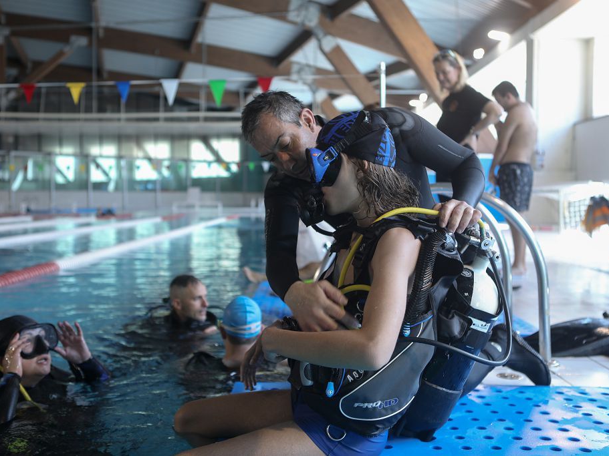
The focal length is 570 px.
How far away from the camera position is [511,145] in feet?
16.5

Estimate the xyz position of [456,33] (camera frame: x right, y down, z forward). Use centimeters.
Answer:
(341, -435, 1277)

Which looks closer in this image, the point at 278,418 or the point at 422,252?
the point at 422,252

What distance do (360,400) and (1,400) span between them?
4.79 ft

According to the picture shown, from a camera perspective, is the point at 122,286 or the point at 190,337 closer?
the point at 190,337

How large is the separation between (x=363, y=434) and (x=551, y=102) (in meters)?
11.0

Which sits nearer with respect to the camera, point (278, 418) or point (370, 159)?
point (370, 159)

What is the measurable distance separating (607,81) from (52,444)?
11.0 meters

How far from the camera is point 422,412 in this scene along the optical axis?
5.33 feet

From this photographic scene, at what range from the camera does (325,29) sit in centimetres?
1285

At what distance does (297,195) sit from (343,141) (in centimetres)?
61

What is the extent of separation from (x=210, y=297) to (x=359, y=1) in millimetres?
8868

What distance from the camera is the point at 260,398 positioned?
1802mm

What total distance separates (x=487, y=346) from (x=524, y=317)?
6.61 feet

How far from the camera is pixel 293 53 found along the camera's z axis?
1633cm

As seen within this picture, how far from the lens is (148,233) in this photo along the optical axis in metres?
11.7

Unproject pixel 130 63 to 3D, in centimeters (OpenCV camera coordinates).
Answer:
(-628, -594, 2042)

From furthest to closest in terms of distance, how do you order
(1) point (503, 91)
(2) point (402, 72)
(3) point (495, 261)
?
(2) point (402, 72), (1) point (503, 91), (3) point (495, 261)

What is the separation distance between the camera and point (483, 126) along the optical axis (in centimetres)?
451

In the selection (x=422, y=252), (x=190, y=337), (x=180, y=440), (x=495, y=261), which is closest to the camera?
(x=422, y=252)

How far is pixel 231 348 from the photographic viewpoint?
115 inches

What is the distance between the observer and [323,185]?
1.44m

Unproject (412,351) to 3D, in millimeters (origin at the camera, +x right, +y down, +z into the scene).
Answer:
(266, 305, 1409)
